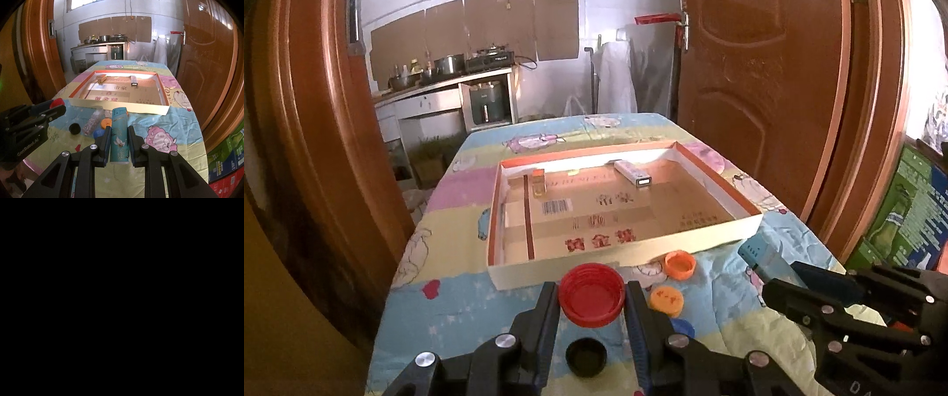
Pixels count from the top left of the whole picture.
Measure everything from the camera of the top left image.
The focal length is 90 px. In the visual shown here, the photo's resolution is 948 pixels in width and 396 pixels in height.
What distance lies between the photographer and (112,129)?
0.12 meters

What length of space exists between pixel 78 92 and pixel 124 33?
6.782 ft

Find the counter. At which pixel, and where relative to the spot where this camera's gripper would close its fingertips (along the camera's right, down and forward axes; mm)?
[175, 121], offset (144, 11, 87)

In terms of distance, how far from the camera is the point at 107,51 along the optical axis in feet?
5.27

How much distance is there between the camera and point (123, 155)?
0.09 metres

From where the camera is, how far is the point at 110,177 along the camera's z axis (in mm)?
130

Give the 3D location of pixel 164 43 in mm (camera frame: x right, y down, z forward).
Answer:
(665, -916, 1095)

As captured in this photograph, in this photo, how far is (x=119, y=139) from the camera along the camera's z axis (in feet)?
0.36

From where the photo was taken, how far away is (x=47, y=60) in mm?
268

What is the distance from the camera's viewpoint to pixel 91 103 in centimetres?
25.8

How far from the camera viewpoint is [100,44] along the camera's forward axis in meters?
1.48

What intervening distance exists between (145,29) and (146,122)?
2174 millimetres

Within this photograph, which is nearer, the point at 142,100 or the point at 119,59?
the point at 142,100

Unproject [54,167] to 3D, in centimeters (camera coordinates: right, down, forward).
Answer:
(-5.2, 5.0, 4.8)

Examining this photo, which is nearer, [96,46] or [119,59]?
[96,46]

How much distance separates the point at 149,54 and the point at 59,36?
2.62m

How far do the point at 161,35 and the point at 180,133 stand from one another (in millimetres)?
2218
